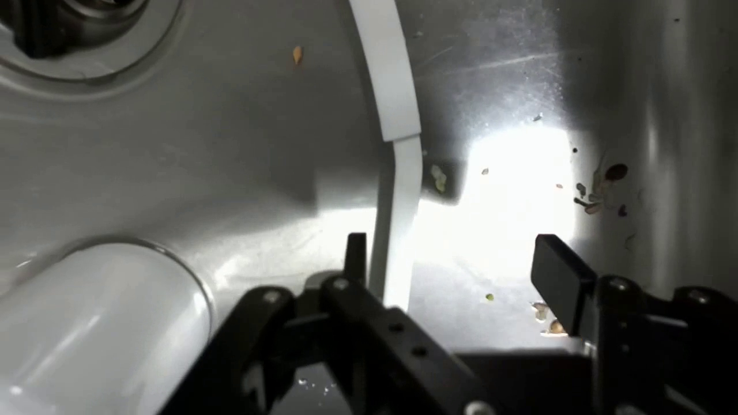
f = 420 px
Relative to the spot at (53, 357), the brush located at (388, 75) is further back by 1.7 inches.
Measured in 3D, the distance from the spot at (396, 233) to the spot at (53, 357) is 5.6 inches.
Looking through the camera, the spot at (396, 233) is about 8.2 inches away.
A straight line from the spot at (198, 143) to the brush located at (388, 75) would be 3.7 inches long.
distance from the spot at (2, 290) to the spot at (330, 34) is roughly 8.3 inches
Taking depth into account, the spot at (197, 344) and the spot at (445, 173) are 5.9 inches apart.
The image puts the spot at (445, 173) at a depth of 8.3 inches.
